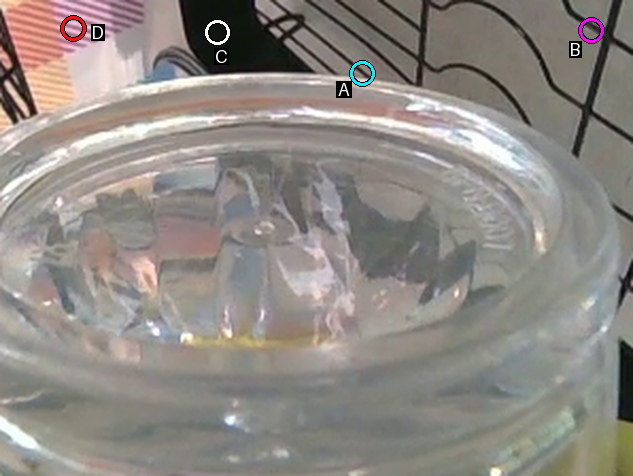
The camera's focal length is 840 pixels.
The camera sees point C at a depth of forty-nine centimetres.
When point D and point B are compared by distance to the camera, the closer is point B.
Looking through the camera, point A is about forty-five centimetres away.
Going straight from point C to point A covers ten centimetres.
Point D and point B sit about fifty-seven centimetres from each other.
